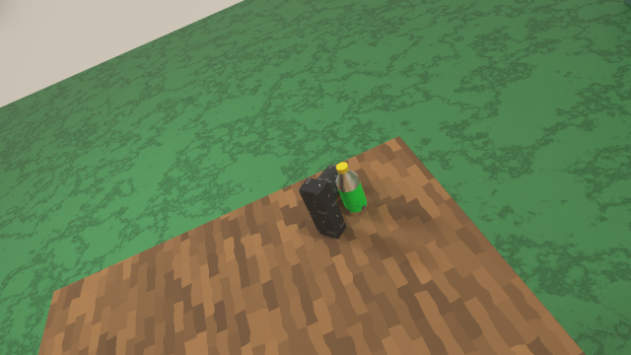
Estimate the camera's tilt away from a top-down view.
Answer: 51 degrees
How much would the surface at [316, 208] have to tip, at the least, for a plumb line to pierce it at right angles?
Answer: 90 degrees
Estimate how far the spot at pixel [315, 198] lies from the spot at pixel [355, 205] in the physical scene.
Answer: 6 inches
